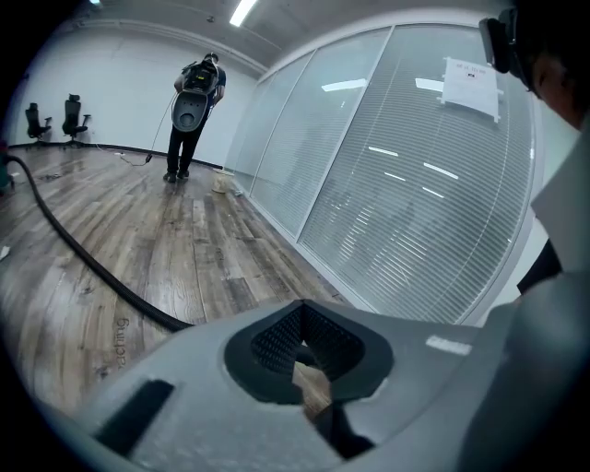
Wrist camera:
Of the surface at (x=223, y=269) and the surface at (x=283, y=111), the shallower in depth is the surface at (x=223, y=269).
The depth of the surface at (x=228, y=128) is 2.68 m.
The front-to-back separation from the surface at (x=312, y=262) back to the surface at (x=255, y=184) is 0.73 m.
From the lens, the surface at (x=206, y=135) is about 2.53 m away.
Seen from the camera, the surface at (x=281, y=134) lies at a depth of 1.36 m.
